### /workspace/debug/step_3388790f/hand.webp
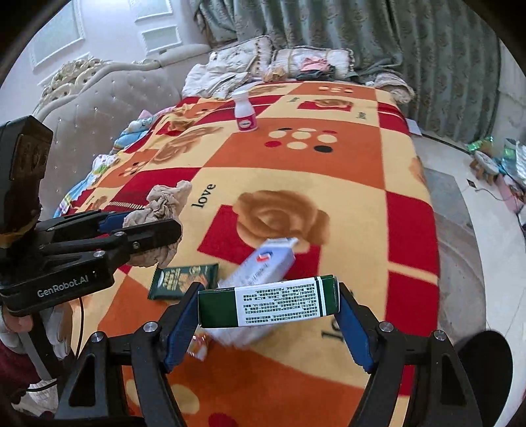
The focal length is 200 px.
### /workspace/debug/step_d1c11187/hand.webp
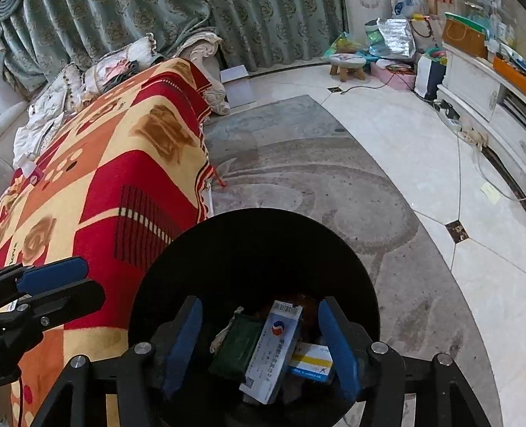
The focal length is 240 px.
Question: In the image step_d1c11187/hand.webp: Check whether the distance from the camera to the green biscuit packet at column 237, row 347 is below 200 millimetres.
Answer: Nope.

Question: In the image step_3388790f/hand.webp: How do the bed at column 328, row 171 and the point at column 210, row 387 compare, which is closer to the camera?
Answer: point at column 210, row 387

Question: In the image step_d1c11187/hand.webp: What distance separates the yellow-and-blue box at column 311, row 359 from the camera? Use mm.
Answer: 224

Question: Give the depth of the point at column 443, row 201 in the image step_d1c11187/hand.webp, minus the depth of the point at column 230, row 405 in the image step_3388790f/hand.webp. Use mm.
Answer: 567

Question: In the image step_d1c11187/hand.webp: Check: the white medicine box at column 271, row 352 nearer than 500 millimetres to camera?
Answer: Yep.

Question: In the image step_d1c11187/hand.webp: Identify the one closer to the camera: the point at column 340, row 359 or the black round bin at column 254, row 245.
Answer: point at column 340, row 359

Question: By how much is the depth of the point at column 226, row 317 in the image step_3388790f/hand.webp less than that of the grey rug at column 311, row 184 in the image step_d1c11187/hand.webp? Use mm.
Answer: 756

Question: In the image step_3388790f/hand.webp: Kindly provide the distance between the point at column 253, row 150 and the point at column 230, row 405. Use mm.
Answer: 416

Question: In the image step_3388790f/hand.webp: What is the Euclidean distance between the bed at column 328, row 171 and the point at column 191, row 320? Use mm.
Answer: 301

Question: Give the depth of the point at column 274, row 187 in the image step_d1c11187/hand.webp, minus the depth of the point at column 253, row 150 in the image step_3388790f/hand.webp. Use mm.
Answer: 487

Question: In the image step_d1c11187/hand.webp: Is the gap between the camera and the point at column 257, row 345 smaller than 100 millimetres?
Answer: Nope.

